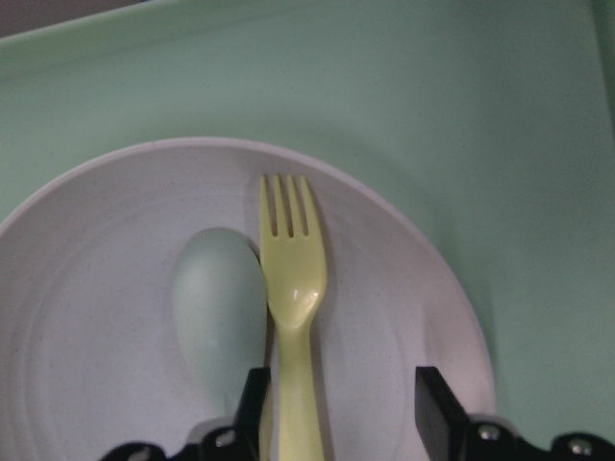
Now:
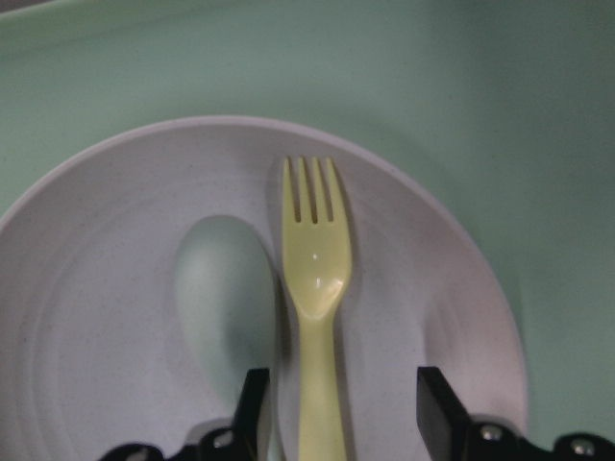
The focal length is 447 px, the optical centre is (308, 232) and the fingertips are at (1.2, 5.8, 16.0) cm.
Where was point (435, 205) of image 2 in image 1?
[402, 220]
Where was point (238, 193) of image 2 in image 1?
[219, 208]
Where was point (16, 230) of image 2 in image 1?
[6, 246]
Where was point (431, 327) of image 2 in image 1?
[405, 334]
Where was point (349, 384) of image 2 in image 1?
[327, 390]
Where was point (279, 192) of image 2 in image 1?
[256, 208]
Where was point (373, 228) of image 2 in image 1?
[347, 240]
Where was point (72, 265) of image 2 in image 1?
[61, 278]
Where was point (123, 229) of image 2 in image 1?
[109, 243]
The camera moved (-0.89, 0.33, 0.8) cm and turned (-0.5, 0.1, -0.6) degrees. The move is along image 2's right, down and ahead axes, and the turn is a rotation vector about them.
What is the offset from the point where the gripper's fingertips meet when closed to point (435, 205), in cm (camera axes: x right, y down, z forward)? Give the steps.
Match in image 1: (402, 220)
Lens distortion: small
With the camera's turn undone = (402, 220) rotated by (0.5, -0.1, 0.6) degrees = (401, 217)
Parallax in x = 401 − 435 = -34 px
Pixels from centre = 401 − 308 = 93 px
Depth = (focal length × move right − pixels from centre × move ahead) ÷ parallax = (447 × (-0.89) − 93 × 0.8) ÷ (-34) = (-397.83 − 74.4) ÷ (-34) = -472.23 ÷ (-34) = 13.9 cm
Right of the camera = (x − centre x) × depth ÷ focal length = (435 − 308) × 13.9 ÷ 447 = 3.9 cm
Down from the camera = (y − centre y) × depth ÷ focal length = (205 − 232) × 13.9 ÷ 447 = -0.8 cm
From the fingertips = (right, down, depth) − fingertips = (3.9, -0.8, 13.9) − (1.2, 5.8, 16.0) = (2.7, -6.6, -2.1) cm
Would the fingertips close on that exact spot? no
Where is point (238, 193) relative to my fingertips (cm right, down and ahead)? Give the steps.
Match in image 1: (219, 208)
Lens distortion: small
With the camera's turn undone = (219, 208) rotated by (0.5, -0.1, 0.6) degrees = (218, 203)
Parallax in x = 218 − 238 = -20 px
Pixels from centre = 218 − 308 = -90 px
Depth = (focal length × move right − pixels from centre × move ahead) ÷ parallax = (447 × (-0.89) − (-90) × 0.8) ÷ (-20) = (-397.83 − (-72)) ÷ (-20) = -325.83 ÷ (-20) = 16.3 cm
Right of the camera = (x − centre x) × depth ÷ focal length = (238 − 308) × 16.3 ÷ 447 = -2.6 cm
Down from the camera = (y − centre y) × depth ÷ focal length = (193 − 232) × 16.3 ÷ 447 = -1.4 cm
From the fingertips = (right, down, depth) − fingertips = (-2.6, -1.4, 16.3) − (1.2, 5.8, 16.0) = (-3.8, -7.2, 0.3) cm
Would the fingertips close on that exact spot? no
